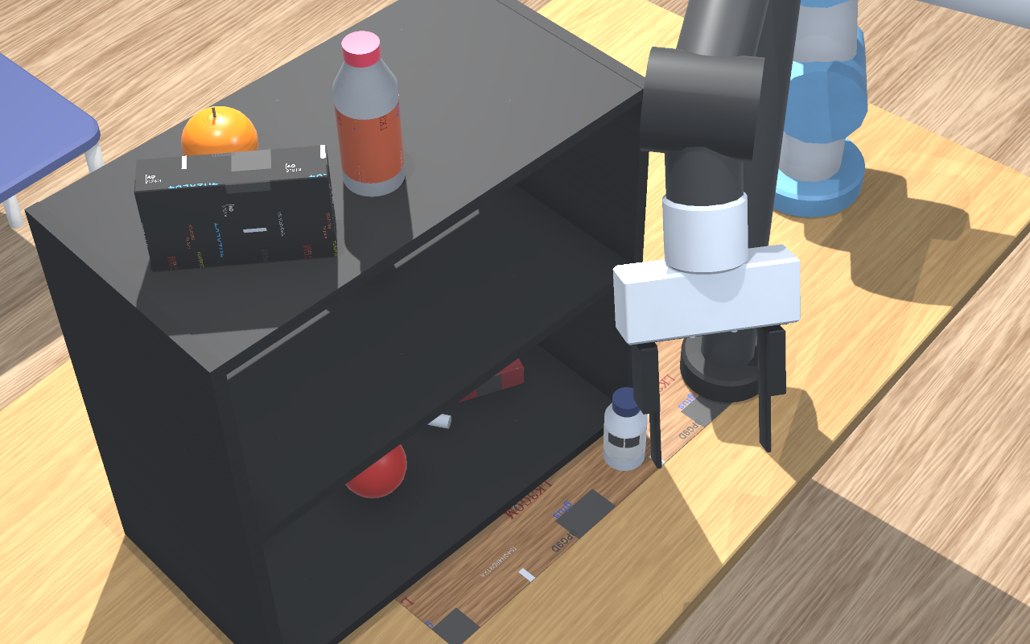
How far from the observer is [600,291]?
5.351 feet

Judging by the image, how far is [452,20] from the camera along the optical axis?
5.126 feet

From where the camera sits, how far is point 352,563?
5.503 ft

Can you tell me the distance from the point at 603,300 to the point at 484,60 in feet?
1.054

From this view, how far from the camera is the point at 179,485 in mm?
1480

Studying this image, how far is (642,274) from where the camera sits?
1.274m

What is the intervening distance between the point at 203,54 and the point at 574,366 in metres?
2.127

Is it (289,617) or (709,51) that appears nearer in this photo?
(709,51)

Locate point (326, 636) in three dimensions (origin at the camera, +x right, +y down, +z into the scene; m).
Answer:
(-0.183, 0.305, 1.619)

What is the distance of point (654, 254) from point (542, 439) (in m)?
0.325

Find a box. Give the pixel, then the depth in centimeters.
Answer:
(236, 208), 129.8 centimeters

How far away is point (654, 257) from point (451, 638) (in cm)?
57.7

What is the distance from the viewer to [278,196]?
1.294m

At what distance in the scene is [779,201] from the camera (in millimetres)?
2029

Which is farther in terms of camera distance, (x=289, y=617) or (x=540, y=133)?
(x=289, y=617)

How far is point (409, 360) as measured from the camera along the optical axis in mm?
1567

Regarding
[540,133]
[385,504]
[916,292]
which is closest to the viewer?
[540,133]

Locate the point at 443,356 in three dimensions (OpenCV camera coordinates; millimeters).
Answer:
(-67, 32, 1570)
